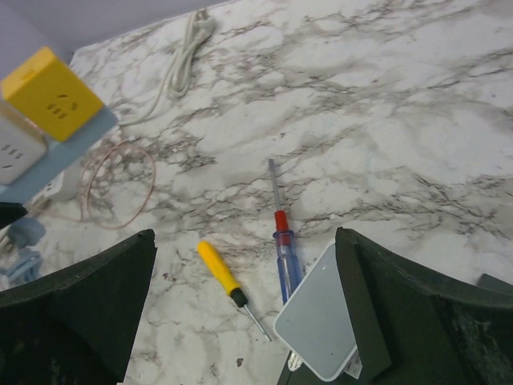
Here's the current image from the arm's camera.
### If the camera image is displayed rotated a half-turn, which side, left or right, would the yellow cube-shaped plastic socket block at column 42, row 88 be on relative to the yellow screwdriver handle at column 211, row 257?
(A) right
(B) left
A

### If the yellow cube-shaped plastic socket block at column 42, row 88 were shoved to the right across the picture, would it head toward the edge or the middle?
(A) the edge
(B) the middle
B

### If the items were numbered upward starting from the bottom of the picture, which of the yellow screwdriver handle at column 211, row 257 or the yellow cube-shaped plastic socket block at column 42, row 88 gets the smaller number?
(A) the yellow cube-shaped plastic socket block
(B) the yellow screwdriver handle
B

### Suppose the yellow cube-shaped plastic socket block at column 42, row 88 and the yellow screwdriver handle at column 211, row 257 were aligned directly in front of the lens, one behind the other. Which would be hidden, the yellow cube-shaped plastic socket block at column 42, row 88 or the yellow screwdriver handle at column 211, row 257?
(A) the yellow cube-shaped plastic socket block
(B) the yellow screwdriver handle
B

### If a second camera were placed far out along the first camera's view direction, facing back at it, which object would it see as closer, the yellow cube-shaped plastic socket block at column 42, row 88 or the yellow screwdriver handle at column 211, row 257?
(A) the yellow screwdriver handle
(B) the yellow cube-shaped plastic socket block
A

